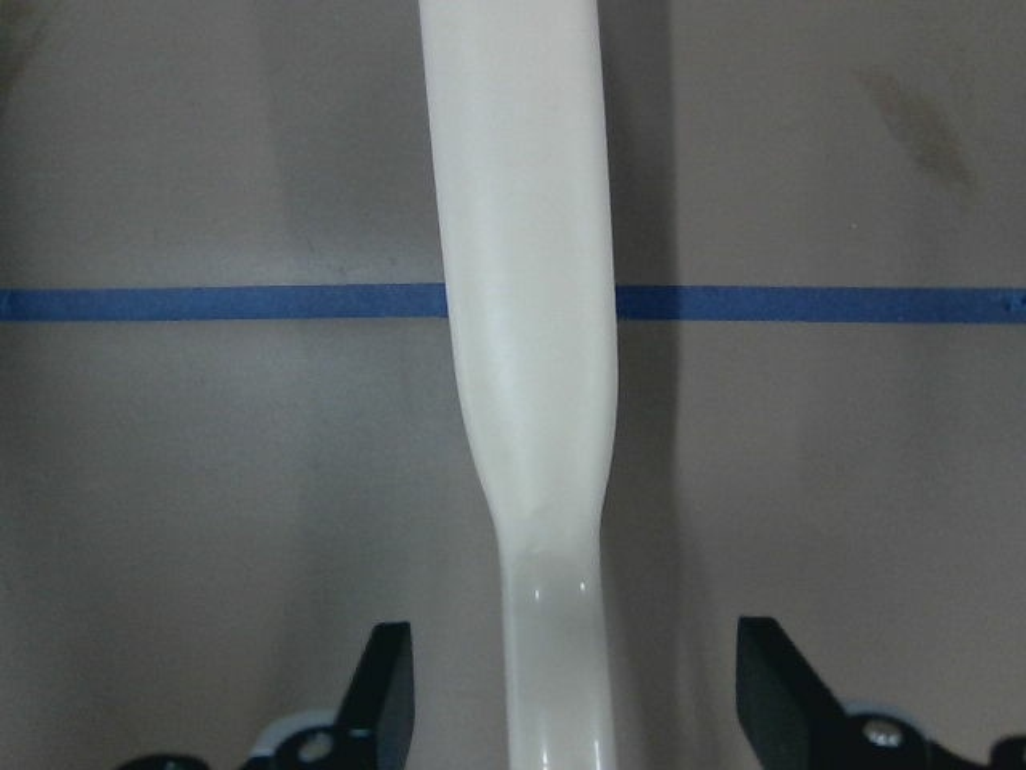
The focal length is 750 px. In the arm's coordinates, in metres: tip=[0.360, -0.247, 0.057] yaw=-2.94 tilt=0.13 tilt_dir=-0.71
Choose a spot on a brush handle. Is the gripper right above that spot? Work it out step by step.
Brush handle: at (510, 64)
Going straight down, the gripper lands at: (572, 615)
Offset right in the image ≈ -0.010 m
Offset up in the image ≈ 0.128 m
Image right, in the arm's axes = (cos(yaw), sin(yaw)) = (cos(-2.94), sin(-2.94)) = (-0.980, -0.200)
Image up, in the arm's axes = (-sin(yaw), cos(yaw)) = (0.200, -0.980)
Move = offset right · image right + offset up · image up = -0.010 · (-0.980, -0.200) + 0.128 · (0.200, -0.980) = (0.035, -0.123) m
Target = tip + move = (0.360, -0.247) + (0.035, -0.123) = (0.395, -0.370) m
Distance to move = √(0.035² + (-0.123)²) = 0.128 m
Lined up (within 0.02 m)? 0.128 ≥ 0.02, so no
